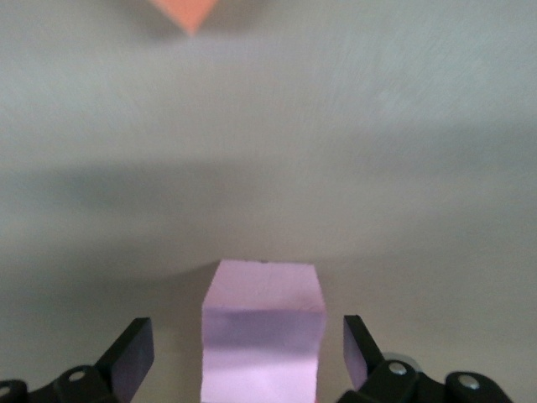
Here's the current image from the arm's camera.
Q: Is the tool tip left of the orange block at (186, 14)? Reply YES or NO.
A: NO
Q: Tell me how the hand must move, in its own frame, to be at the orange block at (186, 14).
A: 3.2 cm left, 15.5 cm up, 1.9 cm forward
